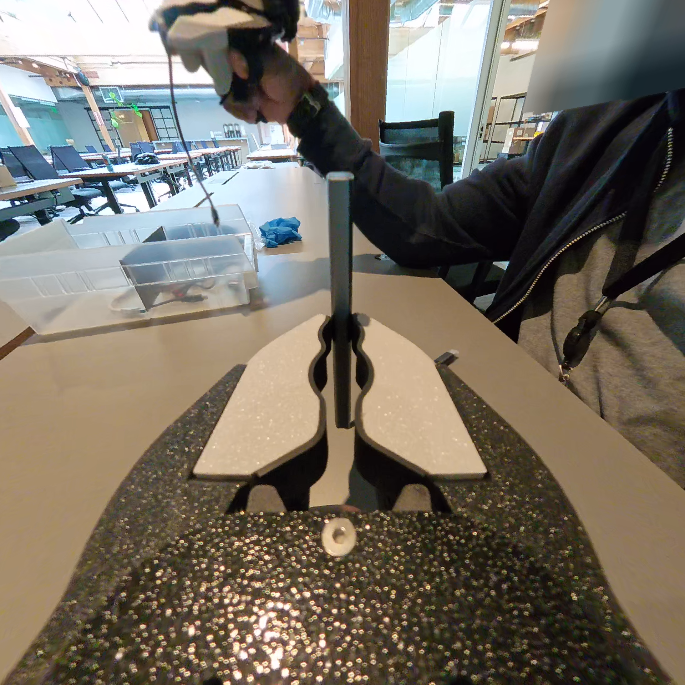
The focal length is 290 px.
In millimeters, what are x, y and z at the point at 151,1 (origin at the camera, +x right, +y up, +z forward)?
(-2927, 5226, 4411)

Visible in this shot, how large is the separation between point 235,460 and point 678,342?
0.334 m

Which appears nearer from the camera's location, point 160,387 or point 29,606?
point 29,606

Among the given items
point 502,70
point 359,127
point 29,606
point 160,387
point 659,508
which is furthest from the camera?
point 502,70

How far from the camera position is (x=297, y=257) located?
58.9cm

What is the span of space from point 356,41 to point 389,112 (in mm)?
3130

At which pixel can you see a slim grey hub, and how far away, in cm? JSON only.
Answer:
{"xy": [340, 282], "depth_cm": 11.7}

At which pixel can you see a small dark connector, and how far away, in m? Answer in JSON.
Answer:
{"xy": [446, 356], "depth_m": 0.301}

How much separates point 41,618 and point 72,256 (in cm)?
33.3

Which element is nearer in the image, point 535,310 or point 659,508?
point 659,508

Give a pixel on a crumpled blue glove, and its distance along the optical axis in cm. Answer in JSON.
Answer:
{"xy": [279, 231], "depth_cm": 66.7}

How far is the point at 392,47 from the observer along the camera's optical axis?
3.711m

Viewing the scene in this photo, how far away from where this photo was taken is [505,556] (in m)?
0.047

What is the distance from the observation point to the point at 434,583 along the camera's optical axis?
1.72 inches

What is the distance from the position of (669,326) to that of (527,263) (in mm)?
165

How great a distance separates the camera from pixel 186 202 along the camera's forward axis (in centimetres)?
119.5

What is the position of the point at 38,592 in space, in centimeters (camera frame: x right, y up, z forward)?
(-16.5, -13.5, 15.6)

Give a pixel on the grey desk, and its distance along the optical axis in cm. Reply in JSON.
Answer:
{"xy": [111, 389], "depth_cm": 28.5}

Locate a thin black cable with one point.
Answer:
(181, 141)

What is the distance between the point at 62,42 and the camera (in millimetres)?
4445

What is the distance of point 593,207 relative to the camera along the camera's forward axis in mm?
295

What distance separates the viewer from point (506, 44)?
4105mm
